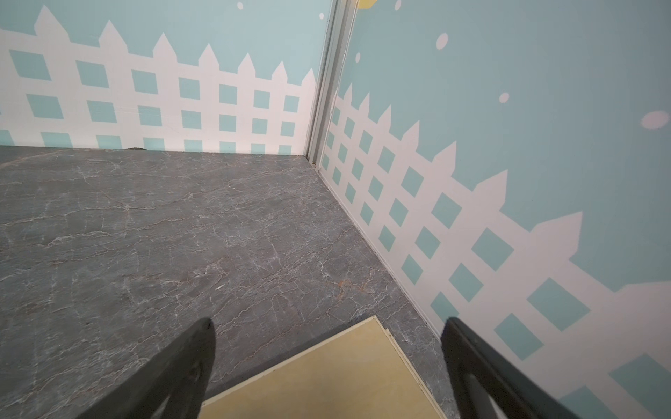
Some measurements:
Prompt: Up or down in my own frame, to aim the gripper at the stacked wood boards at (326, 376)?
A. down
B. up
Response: A.

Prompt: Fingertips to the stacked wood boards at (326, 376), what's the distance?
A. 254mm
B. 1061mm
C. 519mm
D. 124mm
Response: D.

